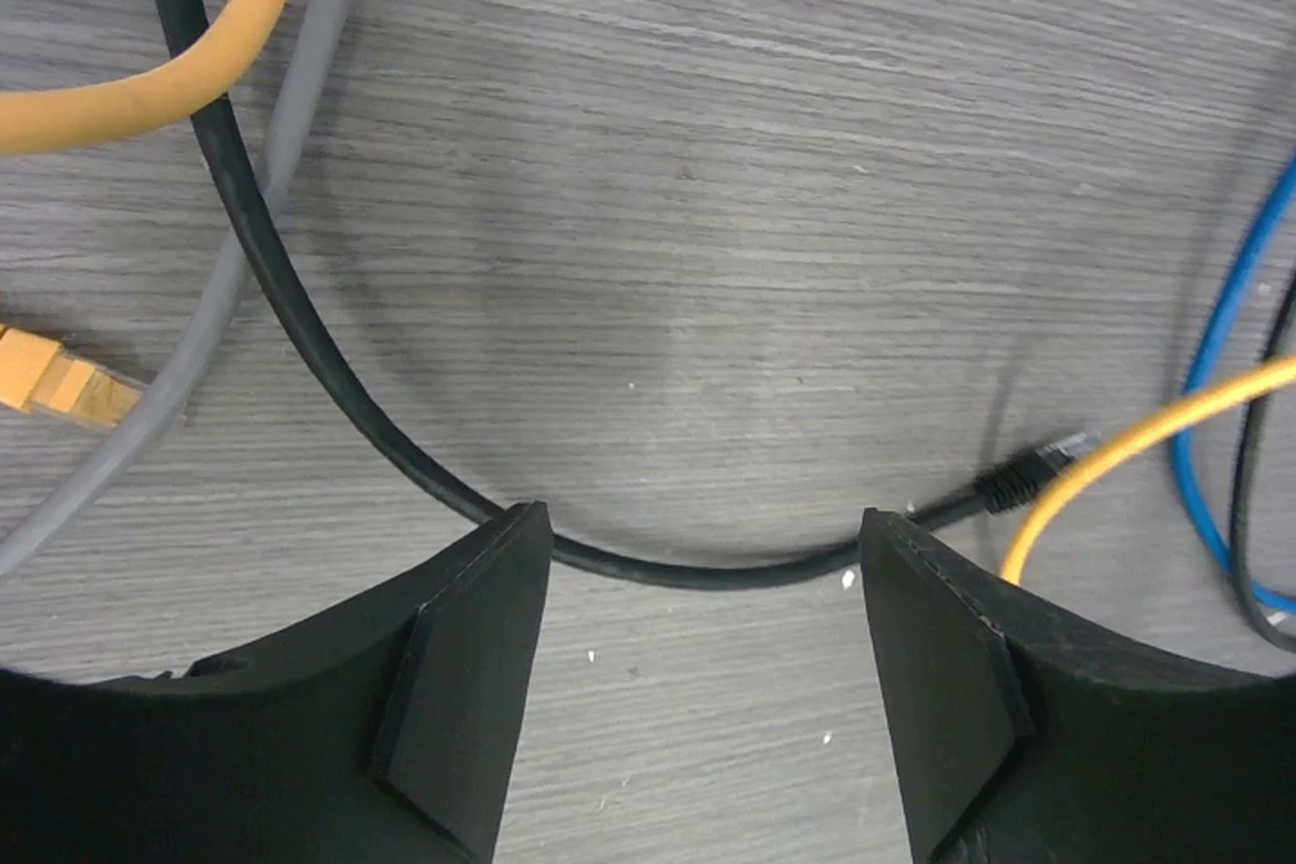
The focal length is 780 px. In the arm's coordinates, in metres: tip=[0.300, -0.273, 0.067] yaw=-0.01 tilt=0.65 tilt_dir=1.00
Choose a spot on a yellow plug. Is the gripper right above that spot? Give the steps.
Yellow plug: pixel (13, 364)
Spot straight below the gripper: (622, 441)
Gap right in the image ≈ -0.113 m
Gap up in the image ≈ 0.033 m
Image right, in the arm's axes = (cos(yaw), sin(yaw)) = (cos(-0.01), sin(-0.01)) = (1.000, -0.010)
Image up, in the arm's axes = (-sin(yaw), cos(yaw)) = (0.010, 1.000)
Move = gap right * image right + gap up * image up = -0.113 * (1.000, -0.010) + 0.033 * (0.010, 1.000) = (-0.113, 0.034) m
New position = tip + move = (0.300, -0.273) + (-0.113, 0.034) = (0.187, -0.239) m
Length of the move = sqrt((-0.113)^2 + 0.034^2) = 0.118 m
Lined up (within 0.02 m)? 0.118 >= 0.02, so no
